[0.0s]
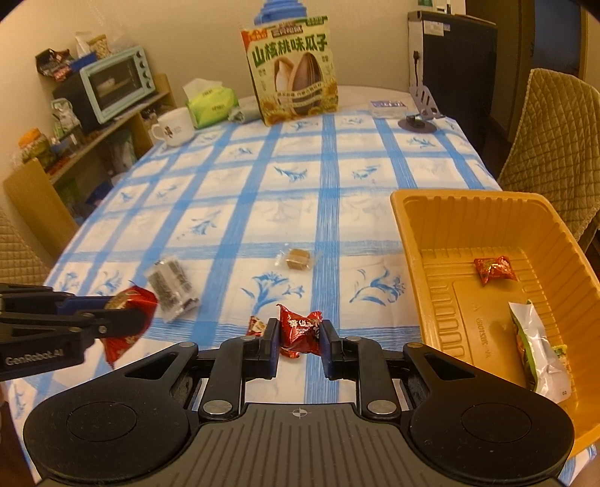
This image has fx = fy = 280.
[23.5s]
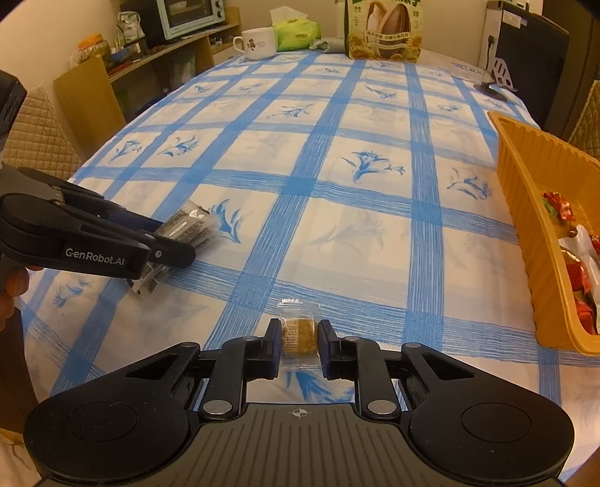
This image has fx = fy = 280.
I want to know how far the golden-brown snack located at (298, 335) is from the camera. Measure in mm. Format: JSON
{"answer_mm": 133}
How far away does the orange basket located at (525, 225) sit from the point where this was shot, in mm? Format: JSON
{"answer_mm": 185}
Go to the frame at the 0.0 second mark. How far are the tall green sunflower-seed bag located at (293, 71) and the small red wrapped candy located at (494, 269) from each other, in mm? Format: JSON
{"answer_mm": 557}
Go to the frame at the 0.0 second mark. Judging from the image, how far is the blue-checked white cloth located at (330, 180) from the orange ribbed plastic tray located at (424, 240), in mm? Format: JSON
{"answer_mm": 184}
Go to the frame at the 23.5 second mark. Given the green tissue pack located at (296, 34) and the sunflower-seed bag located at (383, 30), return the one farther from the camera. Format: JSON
{"answer": "green tissue pack"}
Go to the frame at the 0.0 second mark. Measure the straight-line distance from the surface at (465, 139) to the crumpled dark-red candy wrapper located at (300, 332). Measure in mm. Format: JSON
{"answer_mm": 608}
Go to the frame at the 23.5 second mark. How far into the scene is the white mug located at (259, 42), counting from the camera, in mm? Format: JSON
{"answer_mm": 539}
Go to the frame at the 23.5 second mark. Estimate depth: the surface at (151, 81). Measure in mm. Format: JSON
{"answer_mm": 1126}
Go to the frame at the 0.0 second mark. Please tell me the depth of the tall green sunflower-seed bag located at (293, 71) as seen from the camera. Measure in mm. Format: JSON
{"answer_mm": 525}
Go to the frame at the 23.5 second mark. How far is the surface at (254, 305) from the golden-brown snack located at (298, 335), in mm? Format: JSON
{"answer_mm": 65}
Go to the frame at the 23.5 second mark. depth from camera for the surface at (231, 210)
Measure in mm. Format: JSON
{"answer_mm": 246}
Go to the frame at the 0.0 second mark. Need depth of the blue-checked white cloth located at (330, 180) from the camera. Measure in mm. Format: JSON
{"answer_mm": 414}
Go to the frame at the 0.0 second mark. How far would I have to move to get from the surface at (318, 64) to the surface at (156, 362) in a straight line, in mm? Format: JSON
{"answer_mm": 657}
